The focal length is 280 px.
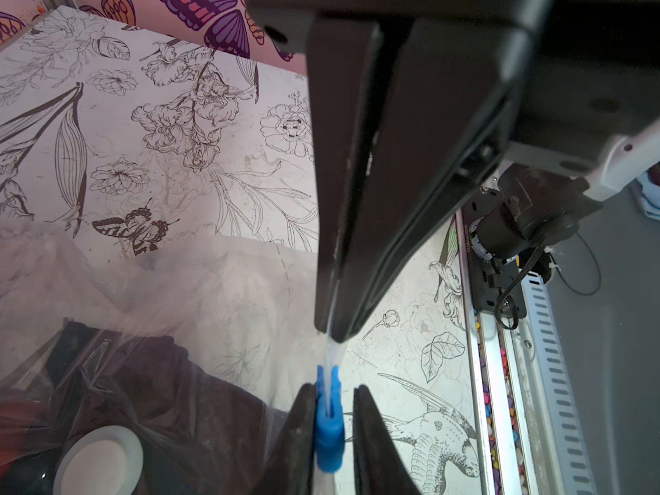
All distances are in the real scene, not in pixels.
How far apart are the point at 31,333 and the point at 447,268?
17.89 inches

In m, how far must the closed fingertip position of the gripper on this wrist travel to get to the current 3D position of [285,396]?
0.209

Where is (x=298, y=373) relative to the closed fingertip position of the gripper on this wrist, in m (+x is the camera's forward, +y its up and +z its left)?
(0.193, -0.073, 0.036)

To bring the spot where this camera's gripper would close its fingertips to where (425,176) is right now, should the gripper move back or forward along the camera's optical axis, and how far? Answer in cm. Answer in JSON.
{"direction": "back", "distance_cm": 3.5}

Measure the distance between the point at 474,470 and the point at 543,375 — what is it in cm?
14.1

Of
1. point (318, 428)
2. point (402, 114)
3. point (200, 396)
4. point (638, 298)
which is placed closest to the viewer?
point (402, 114)

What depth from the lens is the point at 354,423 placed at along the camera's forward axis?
3.21 inches

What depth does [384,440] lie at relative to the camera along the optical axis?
0.069m

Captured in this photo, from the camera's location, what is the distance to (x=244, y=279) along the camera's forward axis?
0.324 meters

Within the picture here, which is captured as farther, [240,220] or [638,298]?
[638,298]

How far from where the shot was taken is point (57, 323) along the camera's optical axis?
276 millimetres

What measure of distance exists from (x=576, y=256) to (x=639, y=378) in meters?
0.163

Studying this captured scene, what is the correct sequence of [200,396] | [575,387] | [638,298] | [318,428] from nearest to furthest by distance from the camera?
[318,428] < [200,396] < [575,387] < [638,298]

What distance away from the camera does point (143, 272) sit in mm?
310

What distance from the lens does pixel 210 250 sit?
1.093 ft

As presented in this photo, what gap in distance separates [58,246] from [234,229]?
0.588 feet

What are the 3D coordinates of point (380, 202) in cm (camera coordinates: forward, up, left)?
(6.9, 1.1, -1.3)

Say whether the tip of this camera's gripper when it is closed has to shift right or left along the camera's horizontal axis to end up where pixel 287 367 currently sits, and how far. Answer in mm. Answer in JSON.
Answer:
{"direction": "left", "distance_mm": 47}

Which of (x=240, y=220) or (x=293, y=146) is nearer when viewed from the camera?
(x=240, y=220)

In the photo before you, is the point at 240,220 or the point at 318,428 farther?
the point at 240,220

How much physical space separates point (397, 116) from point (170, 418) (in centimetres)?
30.5

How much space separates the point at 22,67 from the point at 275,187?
15.98 inches

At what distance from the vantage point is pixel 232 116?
43.4cm

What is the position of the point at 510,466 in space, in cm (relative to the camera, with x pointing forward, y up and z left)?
(28.2, -21.0, -18.5)

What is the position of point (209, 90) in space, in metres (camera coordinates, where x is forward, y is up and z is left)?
(0.451, 0.239, 0.194)

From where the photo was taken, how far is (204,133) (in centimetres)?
41.0

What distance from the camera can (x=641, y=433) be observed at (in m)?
0.317
